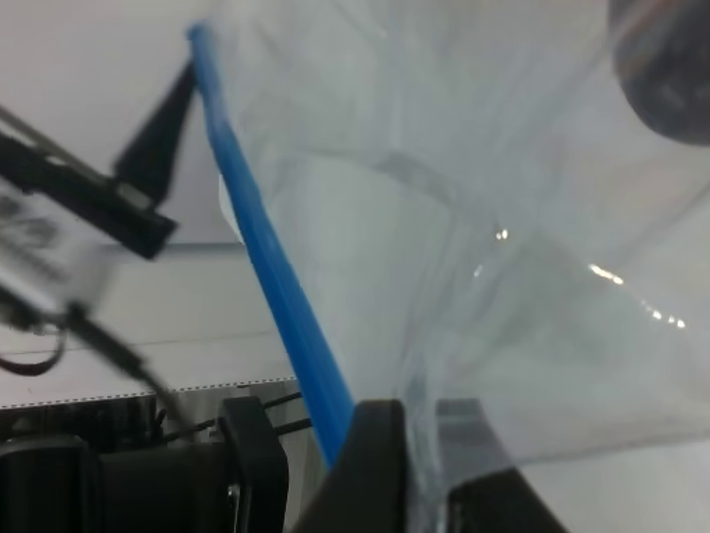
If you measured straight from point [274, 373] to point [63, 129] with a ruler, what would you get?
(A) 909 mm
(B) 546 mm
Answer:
A
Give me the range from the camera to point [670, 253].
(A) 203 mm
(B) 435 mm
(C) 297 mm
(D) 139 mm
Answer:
C
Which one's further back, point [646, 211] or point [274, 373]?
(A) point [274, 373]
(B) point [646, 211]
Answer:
A
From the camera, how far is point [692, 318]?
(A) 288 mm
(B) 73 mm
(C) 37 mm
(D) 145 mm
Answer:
A
